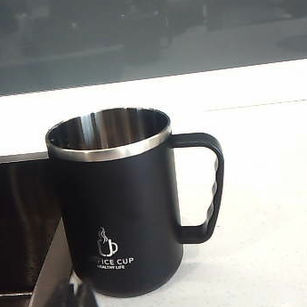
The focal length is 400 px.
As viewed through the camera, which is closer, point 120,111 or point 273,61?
point 120,111

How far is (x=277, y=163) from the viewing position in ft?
1.429

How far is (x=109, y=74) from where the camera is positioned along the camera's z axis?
1.989 feet

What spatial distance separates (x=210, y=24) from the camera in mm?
579

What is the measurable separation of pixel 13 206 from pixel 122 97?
0.732 feet

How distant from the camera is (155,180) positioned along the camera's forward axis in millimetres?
248

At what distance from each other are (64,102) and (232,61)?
10.11 inches

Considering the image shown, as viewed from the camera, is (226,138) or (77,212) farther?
(226,138)

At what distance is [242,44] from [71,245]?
1.392ft

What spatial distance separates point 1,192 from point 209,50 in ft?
1.154

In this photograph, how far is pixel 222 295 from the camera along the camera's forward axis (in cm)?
27.0

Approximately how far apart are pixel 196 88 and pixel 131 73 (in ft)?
0.326

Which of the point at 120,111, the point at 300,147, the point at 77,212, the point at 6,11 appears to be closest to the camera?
the point at 77,212

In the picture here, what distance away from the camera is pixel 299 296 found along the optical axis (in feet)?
0.874

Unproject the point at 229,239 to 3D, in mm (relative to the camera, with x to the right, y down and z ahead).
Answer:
(58, 67, 324)

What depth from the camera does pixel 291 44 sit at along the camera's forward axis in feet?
1.939

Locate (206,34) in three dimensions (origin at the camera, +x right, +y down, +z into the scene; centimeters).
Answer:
(7.6, -17.1, 58.4)

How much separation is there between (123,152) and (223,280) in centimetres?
11.9

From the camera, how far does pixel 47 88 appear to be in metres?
0.614

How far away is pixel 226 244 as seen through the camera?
1.047 ft

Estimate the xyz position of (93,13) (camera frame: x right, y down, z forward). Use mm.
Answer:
(-85, -202, 569)

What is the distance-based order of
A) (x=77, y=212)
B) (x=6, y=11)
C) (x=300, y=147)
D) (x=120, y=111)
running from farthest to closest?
(x=6, y=11) → (x=300, y=147) → (x=120, y=111) → (x=77, y=212)

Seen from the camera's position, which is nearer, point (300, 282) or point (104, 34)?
point (300, 282)
